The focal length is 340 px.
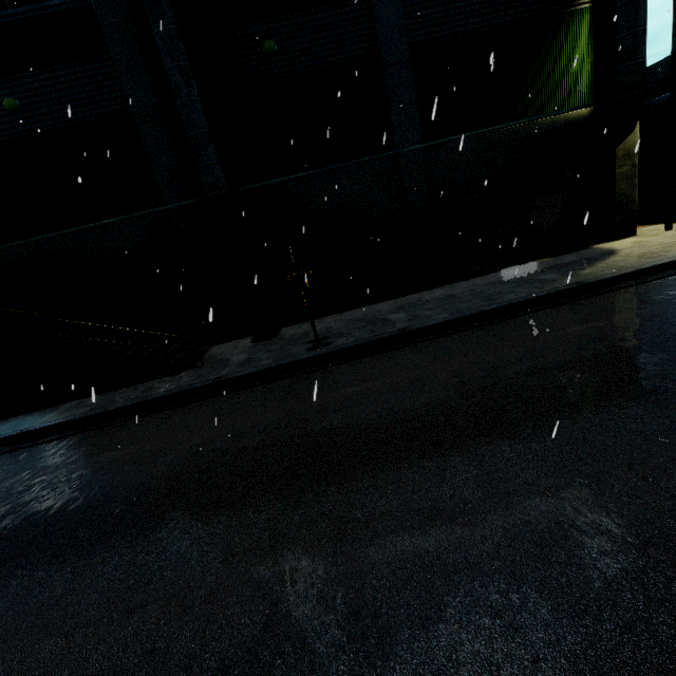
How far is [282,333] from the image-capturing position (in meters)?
11.9

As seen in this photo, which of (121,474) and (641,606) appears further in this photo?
(121,474)

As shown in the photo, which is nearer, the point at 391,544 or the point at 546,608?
the point at 546,608

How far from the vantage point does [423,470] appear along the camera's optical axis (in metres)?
4.30

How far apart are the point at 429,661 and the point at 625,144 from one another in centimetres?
1688

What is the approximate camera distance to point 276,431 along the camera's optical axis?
609cm

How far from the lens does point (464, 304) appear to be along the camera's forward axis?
993cm

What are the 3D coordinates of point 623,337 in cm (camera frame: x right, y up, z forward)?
(537, 1, 635)

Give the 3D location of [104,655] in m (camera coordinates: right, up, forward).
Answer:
(-2.11, -2.86, 3.05)

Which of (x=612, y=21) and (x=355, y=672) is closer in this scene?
(x=355, y=672)

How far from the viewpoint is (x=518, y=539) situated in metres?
3.16

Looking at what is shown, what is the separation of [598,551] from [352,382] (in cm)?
487

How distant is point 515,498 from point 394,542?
138 centimetres

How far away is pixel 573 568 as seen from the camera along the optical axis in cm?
281

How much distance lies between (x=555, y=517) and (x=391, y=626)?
1.86 meters

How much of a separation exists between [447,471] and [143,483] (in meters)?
4.79

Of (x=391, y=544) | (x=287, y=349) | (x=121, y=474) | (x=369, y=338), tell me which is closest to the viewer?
(x=391, y=544)

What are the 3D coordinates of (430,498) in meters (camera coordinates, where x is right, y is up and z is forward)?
(1.06, -1.83, 3.86)

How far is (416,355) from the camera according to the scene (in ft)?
25.8

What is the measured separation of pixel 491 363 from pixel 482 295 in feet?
14.8

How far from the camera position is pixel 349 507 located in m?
4.01

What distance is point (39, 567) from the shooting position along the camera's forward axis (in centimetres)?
427

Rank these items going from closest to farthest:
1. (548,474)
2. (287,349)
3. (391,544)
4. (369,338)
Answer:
(391,544), (548,474), (369,338), (287,349)
